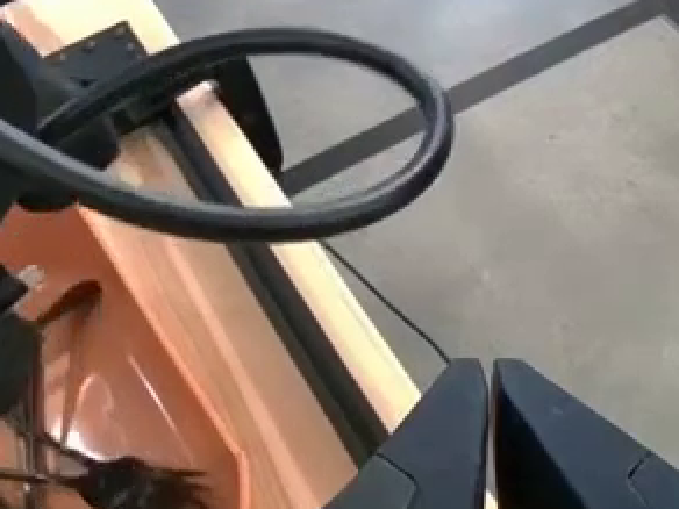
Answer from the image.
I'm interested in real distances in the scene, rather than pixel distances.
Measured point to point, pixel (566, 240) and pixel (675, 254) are 199 mm apart.
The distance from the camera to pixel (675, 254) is 1324 mm.
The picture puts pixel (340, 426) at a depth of 347 mm.
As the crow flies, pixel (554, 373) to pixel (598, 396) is 82 mm.
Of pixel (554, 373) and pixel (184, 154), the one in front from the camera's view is pixel (184, 154).
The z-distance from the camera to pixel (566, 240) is 1385 mm.
